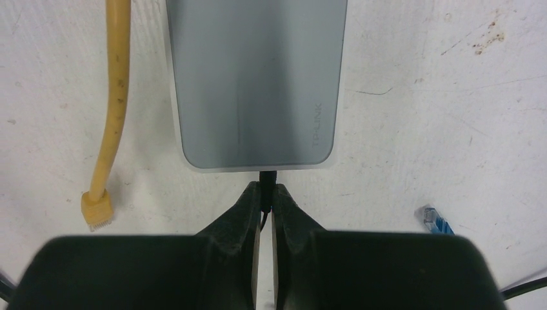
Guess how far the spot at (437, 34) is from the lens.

~13.7cm

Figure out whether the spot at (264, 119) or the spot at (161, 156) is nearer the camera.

The spot at (264, 119)

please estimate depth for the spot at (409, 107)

~15.6cm

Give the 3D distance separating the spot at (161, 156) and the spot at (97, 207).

~4.4cm

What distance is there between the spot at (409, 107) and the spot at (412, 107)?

~0.2cm

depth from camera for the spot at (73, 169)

~15.4cm

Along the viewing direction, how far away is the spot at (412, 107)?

~15.6cm

